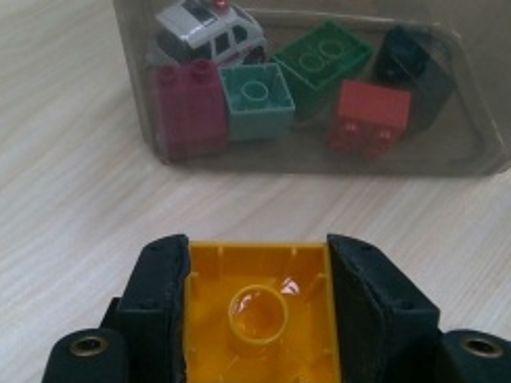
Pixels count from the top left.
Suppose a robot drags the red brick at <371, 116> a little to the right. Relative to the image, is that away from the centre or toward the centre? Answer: away from the centre
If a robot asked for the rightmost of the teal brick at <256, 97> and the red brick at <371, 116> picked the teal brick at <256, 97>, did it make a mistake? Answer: yes
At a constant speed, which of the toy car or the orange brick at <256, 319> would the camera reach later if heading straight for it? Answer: the toy car
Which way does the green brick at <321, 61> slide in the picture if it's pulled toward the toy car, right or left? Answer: left
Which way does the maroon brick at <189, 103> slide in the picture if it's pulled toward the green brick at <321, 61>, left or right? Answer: right
